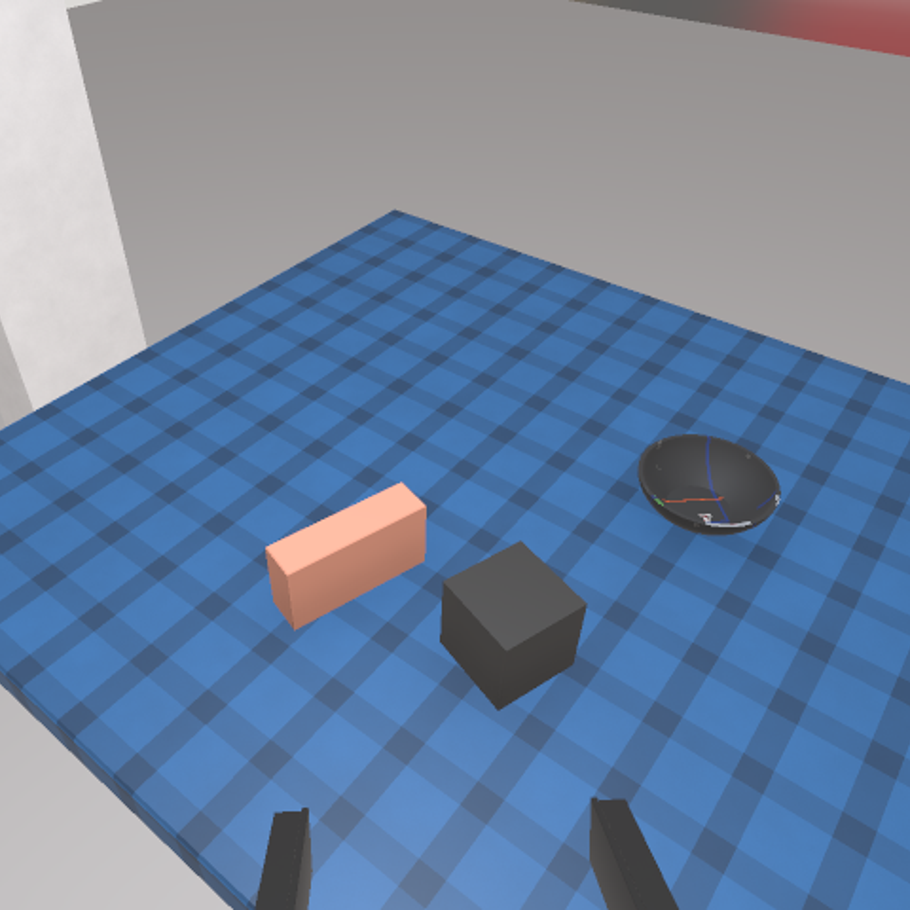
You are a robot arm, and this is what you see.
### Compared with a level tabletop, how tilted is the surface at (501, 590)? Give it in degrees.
0

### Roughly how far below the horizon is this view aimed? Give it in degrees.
41

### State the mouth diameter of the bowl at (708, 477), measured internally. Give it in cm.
7.9

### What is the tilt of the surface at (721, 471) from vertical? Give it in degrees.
44

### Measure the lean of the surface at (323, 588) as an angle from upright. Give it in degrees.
0

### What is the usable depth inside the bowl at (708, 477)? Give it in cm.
2.5

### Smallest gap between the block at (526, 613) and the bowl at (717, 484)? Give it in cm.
10.2

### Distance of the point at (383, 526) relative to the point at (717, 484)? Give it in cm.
23.1

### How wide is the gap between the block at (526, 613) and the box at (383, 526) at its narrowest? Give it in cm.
5.2

